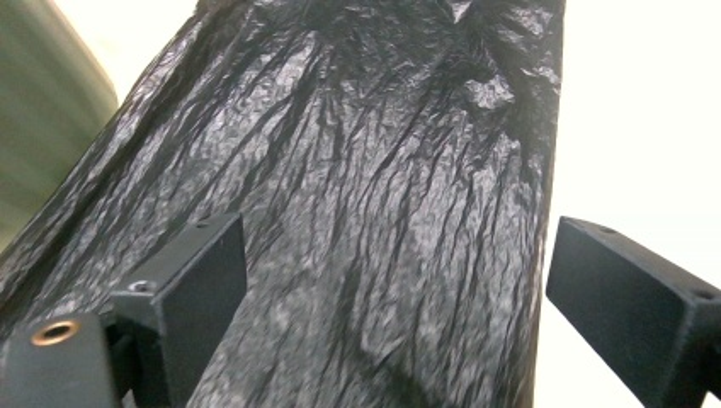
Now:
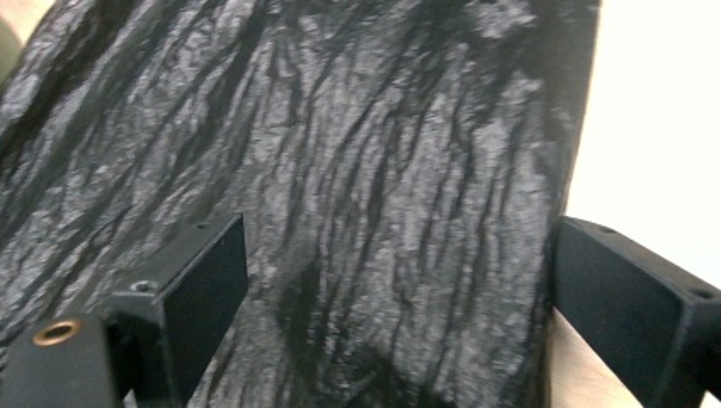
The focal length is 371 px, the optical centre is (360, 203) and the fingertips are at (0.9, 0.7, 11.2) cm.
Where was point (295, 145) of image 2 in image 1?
[339, 175]
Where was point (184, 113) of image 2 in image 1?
[250, 147]
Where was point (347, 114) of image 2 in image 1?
[378, 154]
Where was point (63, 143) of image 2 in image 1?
[152, 166]
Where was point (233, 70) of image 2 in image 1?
[289, 117]
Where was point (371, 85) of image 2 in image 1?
[395, 134]
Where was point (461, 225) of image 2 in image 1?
[465, 236]
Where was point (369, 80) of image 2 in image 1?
[394, 130]
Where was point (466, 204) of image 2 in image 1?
[468, 223]
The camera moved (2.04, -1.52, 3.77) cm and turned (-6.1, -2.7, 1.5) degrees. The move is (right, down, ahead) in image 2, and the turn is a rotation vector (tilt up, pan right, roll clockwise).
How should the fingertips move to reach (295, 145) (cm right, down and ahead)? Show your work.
In image 1: (339, 175)
Lens distortion: small
Corrected for the turn = (339, 175) rotated by (6.1, 2.7, -1.5) degrees = (355, 135)
Shift in x = 355 - 295 = 60 px
Pixels from centre = 355 - 360 = -5 px
Depth = (focal length · move right - pixels from centre · move ahead) / shift = (371 · 2.04 - (-5) · 3.77) / 60 = (756.84 - (-18.85)) / 60 = 775.69 / 60 = 12.9 cm
Right of the camera = (x - centre x) · depth / focal length = (295 - 360) · 12.9 / 371 = -2.3 cm
Down from the camera = (y - centre y) · depth / focal length = (145 - 203) · 12.9 / 371 = -2.0 cm
From the fingertips = (right, down, depth) - fingertips = (-2.3, -2.0, 12.9) - (0.9, 0.7, 11.2) = (-3.2, -2.7, 1.7) cm
Between the fingers? no
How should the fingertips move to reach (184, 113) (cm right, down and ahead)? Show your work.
In image 1: (250, 147)
Lens distortion: small
Corrected for the turn = (250, 147) rotated by (6.1, 2.7, -1.5) degrees = (265, 110)
Shift in x = 265 - 184 = 81 px
Pixels from centre = 265 - 360 = -95 px
Depth = (focal length · move right - pixels from centre · move ahead) / shift = (371 · 2.04 - (-95) · 3.77) / 81 = (756.84 - (-358.15)) / 81 = 1114.99 / 81 = 13.8 cm
Right of the camera = (x - centre x) · depth / focal length = (184 - 360) · 13.8 / 371 = -6.5 cm
Down from the camera = (y - centre y) · depth / focal length = (113 - 203) · 13.8 / 371 = -3.3 cm
From the fingertips = (right, down, depth) - fingertips = (-6.5, -3.3, 13.8) - (0.9, 0.7, 11.2) = (-7.4, -4.0, 2.6) cm
Between the fingers? no
